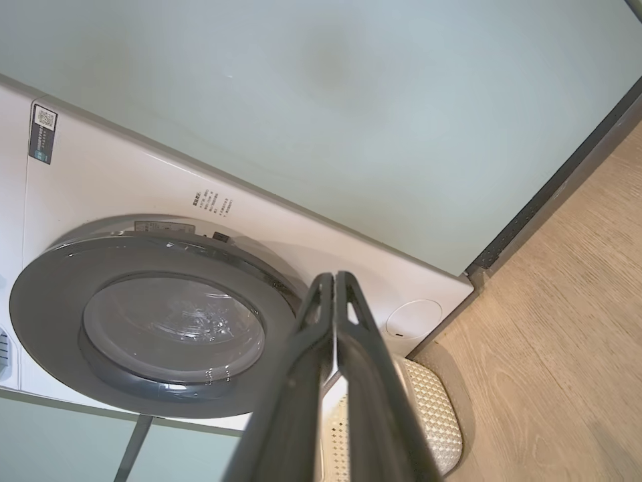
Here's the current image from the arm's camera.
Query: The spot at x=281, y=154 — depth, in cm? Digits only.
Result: 40.9
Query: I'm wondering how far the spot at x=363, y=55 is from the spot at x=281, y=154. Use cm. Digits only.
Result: 14.6
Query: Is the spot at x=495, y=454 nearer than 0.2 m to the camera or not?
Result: No.
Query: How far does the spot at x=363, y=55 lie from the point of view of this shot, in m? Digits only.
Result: 0.358
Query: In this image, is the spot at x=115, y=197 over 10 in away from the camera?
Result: Yes.
